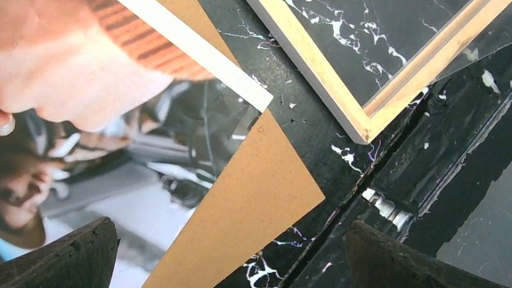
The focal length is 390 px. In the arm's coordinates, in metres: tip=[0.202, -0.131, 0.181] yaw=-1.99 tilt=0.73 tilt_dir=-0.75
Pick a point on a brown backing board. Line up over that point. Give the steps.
Brown backing board: at (265, 193)
Going straight down, the gripper lands at: (174, 162)
Error right in the picture: about 0.076 m
Error up in the picture: about -0.028 m
Picture right, in the arm's axes = (cos(yaw), sin(yaw)) = (cos(-1.99), sin(-1.99)) = (-0.407, -0.913)
Picture up, in the arm's axes = (-sin(yaw), cos(yaw)) = (0.913, -0.407)
Move = error right * picture right + error up * picture up = 0.076 * (-0.407, -0.913) + (-0.028) * (0.913, -0.407) = (-0.056, -0.058) m
New position = tip + move = (0.202, -0.131) + (-0.056, -0.058) = (0.146, -0.189) m
Length of the move = sqrt((-0.056)^2 + (-0.058)^2) = 0.081 m
Already lined up (within 0.02 m)? 0.081 >= 0.02, so no
